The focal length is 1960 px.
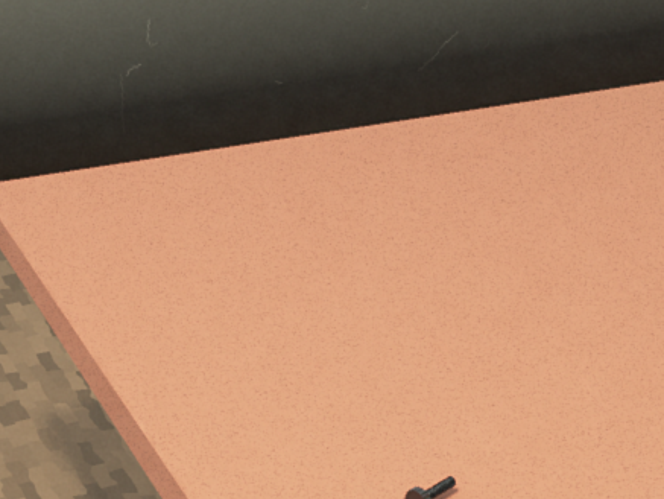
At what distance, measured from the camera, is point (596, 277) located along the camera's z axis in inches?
49.88

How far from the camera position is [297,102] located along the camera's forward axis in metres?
0.500

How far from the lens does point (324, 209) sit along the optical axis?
54.85 inches

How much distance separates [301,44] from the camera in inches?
19.25

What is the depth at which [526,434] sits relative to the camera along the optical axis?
107.0 centimetres

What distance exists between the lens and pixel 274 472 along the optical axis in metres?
1.039

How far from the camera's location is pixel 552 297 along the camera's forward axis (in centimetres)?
124.0

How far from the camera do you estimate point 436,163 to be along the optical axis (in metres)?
1.475
